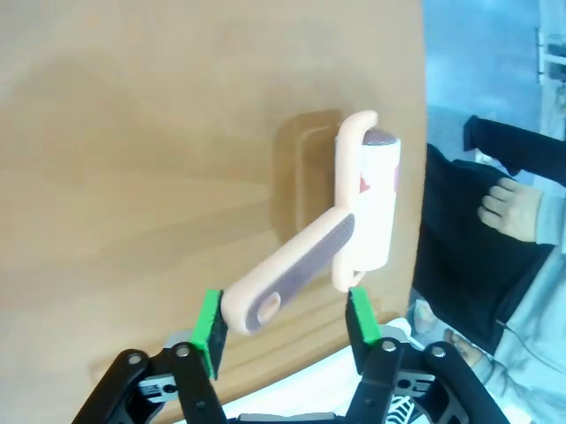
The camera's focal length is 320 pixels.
distance camera the pink lint roller located at (340, 230)
approx. 20.5 cm
What depth would a depth sensor at the camera report for point (444, 22)?
approx. 112.4 cm
So how far away from us is point (510, 131) in this picture?
approx. 125.3 cm
Quick one: depth of point (327, 318)?
approx. 31.7 cm
Quick one: point (103, 229) or point (469, 146), which is farther out from the camera?
point (469, 146)
distance camera point (326, 26)
approx. 19.7 cm
How far is point (179, 379) from me, looking through this camera?
approx. 8.8 cm
Between point (469, 146) and the pink lint roller located at (340, 230), how far is it?
approx. 166.0 cm
